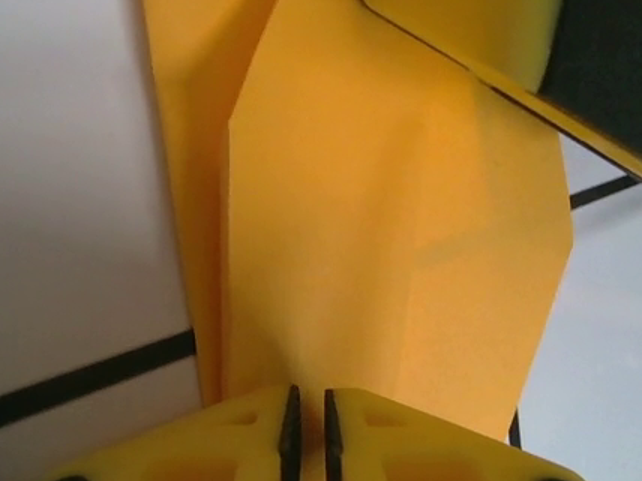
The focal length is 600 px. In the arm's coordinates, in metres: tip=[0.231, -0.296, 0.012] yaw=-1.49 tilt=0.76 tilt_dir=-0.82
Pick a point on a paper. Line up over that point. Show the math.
Paper: pixel (381, 210)
Spot straight below the gripper: (302, 409)
Error right in the picture ≈ 0.017 m
Error up in the picture ≈ 0.032 m
Picture right, in the arm's axes = (cos(yaw), sin(yaw)) = (cos(-1.49), sin(-1.49)) = (0.081, -0.997)
Picture up, in the arm's axes = (-sin(yaw), cos(yaw)) = (0.997, 0.081)
Move = error right · picture right + error up · picture up = 0.017 · (0.081, -0.997) + 0.032 · (0.997, 0.081) = (0.033, -0.014) m
New position = tip + move = (0.231, -0.296) + (0.033, -0.014) = (0.264, -0.310) m
Length of the move = √(0.033² + (-0.014)²) = 0.036 m
Lined up already (within 0.02 m)? 0.036 ≥ 0.02, so no
